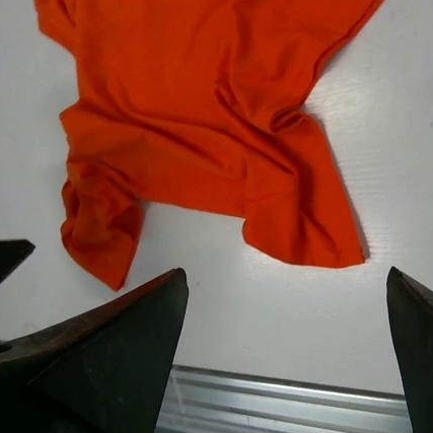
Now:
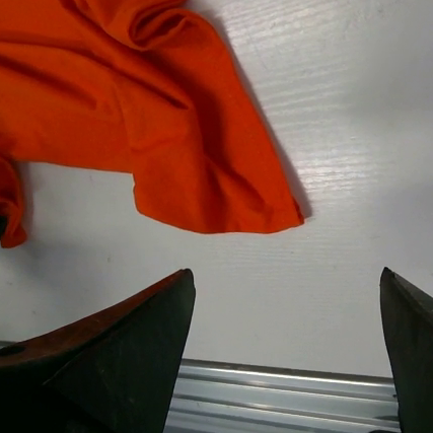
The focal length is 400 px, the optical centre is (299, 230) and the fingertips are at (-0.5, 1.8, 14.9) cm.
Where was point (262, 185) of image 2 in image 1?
[336, 232]
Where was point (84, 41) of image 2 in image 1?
[227, 125]
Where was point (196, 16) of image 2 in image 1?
[308, 116]
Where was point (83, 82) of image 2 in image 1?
[217, 151]
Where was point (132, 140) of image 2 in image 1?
[248, 192]
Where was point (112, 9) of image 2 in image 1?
[255, 107]
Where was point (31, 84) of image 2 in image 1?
[181, 149]
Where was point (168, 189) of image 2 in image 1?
[270, 228]
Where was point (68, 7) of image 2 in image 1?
[221, 103]
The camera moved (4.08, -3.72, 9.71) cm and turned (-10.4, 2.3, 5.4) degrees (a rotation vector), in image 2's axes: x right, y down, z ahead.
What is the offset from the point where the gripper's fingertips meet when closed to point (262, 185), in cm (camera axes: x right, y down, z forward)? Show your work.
Match in image 1: (336, 232)
Lens distortion: small
Without the rotation = (336, 232) rotated by (10.4, -2.3, -5.4) degrees = (317, 156)
Parallax in x = 317 - 262 = 55 px
Pixels from centre = 317 - 299 = 18 px
Depth = (focal length · move right - pixels from centre · move ahead) / parallax = (400 · 4.08 - 18 · 9.71) / 55 = (1632 - 174.78) / 55 = 1457.22 / 55 = 26.5 cm
Right of the camera = (x - centre x) · depth / focal length = (262 - 299) · 26.5 / 400 = -2.5 cm
Down from the camera = (y - centre y) · depth / focal length = (185 - 230) · 26.5 / 400 = -3.0 cm
From the fingertips = (right, down, depth) - fingertips = (-2.5, -3.0, 26.5) - (-0.5, 1.8, 14.9) = (-2.0, -4.8, 11.6) cm
Between the fingers? no
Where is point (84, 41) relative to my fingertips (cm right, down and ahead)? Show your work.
Match in image 1: (227, 125)
Lens distortion: small
Without the rotation = (227, 125) rotated by (10.4, -2.3, -5.4) degrees = (191, 50)
Parallax in x = 191 - 84 = 107 px
Pixels from centre = 191 - 299 = -108 px
Depth = (focal length · move right - pixels from centre · move ahead) / parallax = (400 · 4.08 - (-108) · 9.71) / 107 = (1632 - (-1048.68)) / 107 = 2680.68 / 107 = 25.1 cm
Right of the camera ≈ -13.7 cm
Down from the camera ≈ -12.0 cm
From the fingertips = (right, down, depth) - fingertips = (-13.7, -12.0, 25.1) - (-0.5, 1.8, 14.9) = (-13.2, -13.8, 10.2) cm
Between the fingers? no
